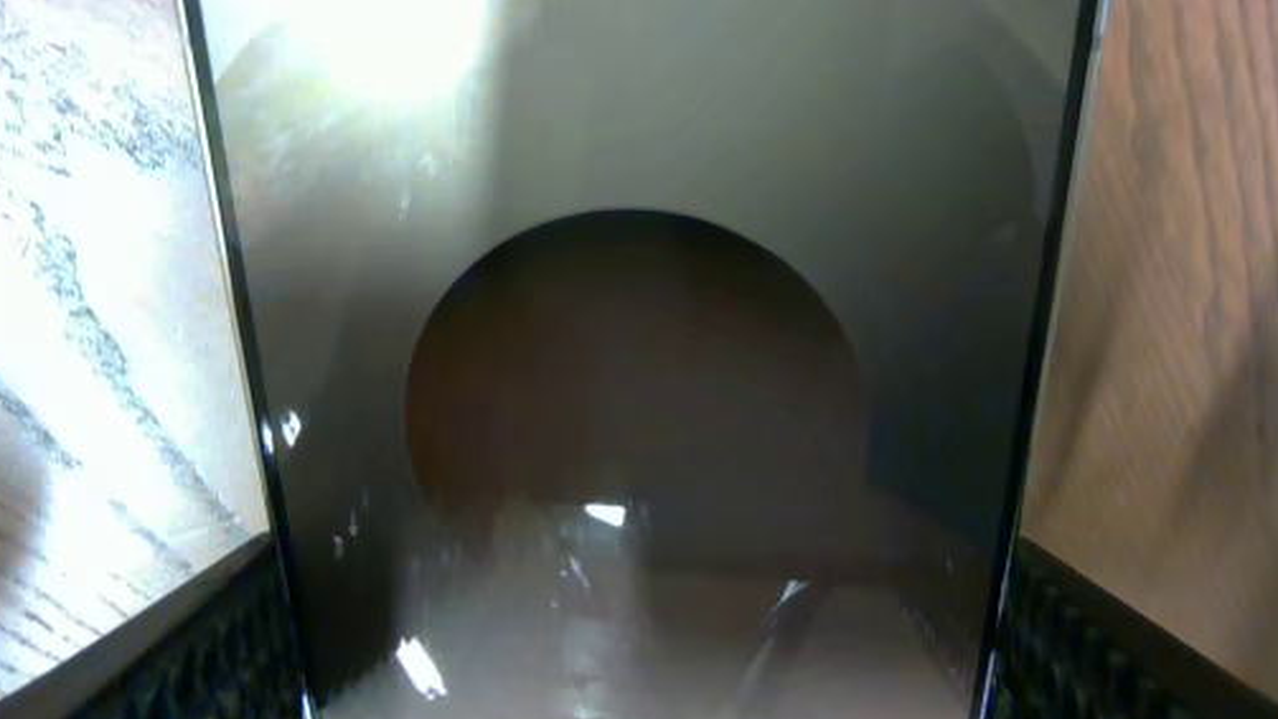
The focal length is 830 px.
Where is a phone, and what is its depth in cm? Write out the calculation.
Position in the image: (641, 110)
Endpoints: (235, 303), (1050, 303)
Size in pixels = 1050 - 235 = 815 px
Actual size ≈ 8.0 cm
Depth = focal length · actual size / size in pixels = 830 · 8.0 / 815 = 8.1 cm
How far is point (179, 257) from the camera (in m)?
0.173
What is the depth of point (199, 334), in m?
0.180
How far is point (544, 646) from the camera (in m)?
0.094
